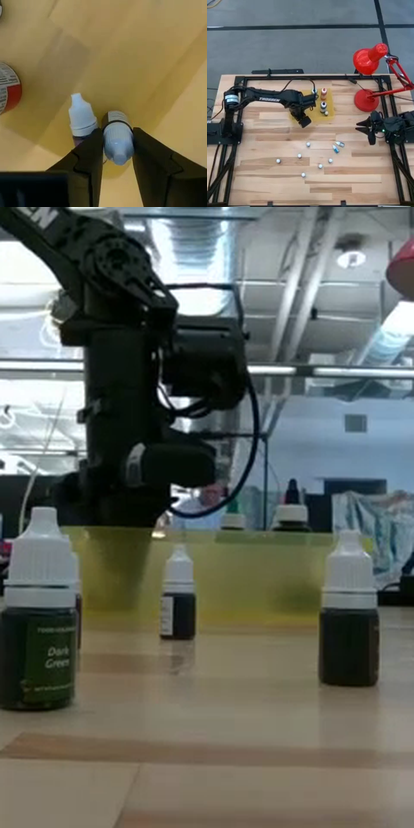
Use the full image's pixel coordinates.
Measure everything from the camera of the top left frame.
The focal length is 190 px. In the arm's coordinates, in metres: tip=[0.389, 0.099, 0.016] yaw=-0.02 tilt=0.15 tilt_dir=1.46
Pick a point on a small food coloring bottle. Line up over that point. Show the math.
Small food coloring bottle: pixel (117, 142)
Going straight down, the gripper lands at: (119, 137)
Gap right in the picture: about -0.003 m
Gap up in the picture: about 0.005 m, after correcting for the viewing angle (in raw pixels, the point is below the landing spot)
Picture right, in the arm's axes = (cos(yaw), sin(yaw)) = (cos(-0.02), sin(-0.02)) = (1.000, -0.020)
Picture up, in the arm's axes = (-sin(yaw), cos(yaw)) = (0.020, 1.000)
Move = gap right * picture right + gap up * picture up = -0.003 * (1.000, -0.020) + 0.005 * (0.020, 1.000) = (-0.003, 0.005) m
New position = tip + move = (0.389, 0.099) + (-0.003, 0.005) = (0.386, 0.104) m
Length of the move = sqrt((-0.003)^2 + 0.005^2) = 0.006 m
Lined up before the move (within 0.02 m)? 0.006 < 0.02, so yes
